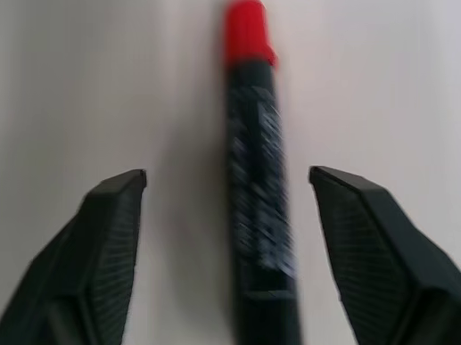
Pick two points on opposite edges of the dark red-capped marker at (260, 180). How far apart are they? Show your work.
True span ~ 1.9 cm
Edge pixels: (227, 184), (285, 178)
Span in pixels = sqrt((285 - 227)**2 + (184 - 178)**2) = 58 px
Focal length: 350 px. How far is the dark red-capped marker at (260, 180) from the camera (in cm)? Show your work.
Depth = focal length * true span / span in pixels = 350 * 1.9 / 58 = 11.5 cm
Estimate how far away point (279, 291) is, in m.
0.104
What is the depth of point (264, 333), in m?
0.101
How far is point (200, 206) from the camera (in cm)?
11.9
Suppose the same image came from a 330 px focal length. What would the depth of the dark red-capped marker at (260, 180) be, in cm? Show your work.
Depth = focal length * true span / span in pixels = 330 * 1.9 / 58 = 10.8 cm
